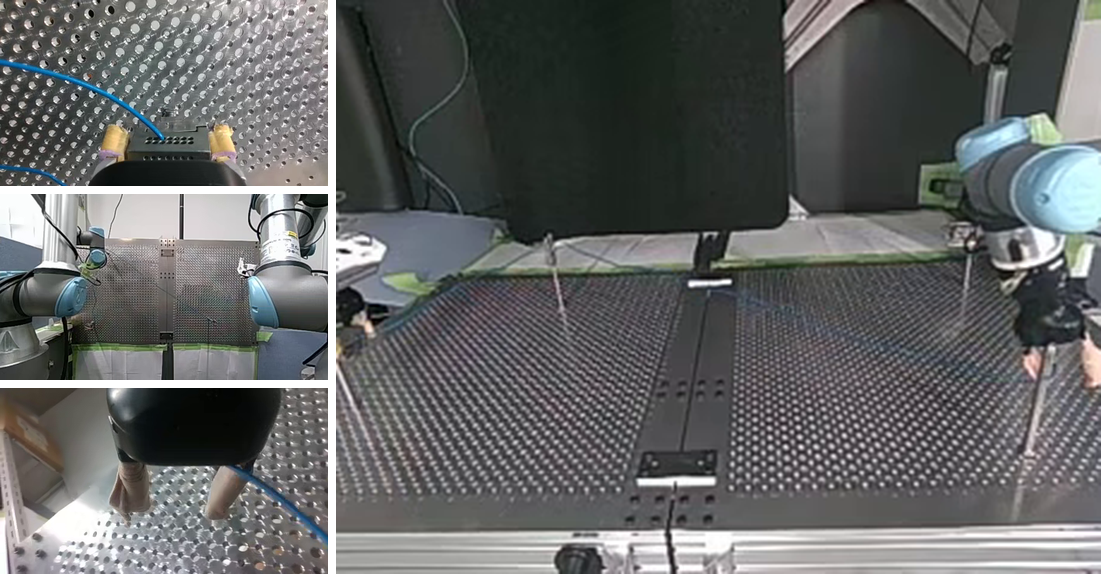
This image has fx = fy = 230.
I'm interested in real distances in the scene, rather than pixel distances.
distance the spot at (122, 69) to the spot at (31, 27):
9.3 centimetres.
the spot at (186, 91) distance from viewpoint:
24.8 centimetres.
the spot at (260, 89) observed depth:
25.0 centimetres.
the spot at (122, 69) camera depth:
23.9 centimetres.
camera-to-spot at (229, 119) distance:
26.2 centimetres.
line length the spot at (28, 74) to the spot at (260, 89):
24.4 centimetres.
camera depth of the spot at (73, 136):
26.9 centimetres.
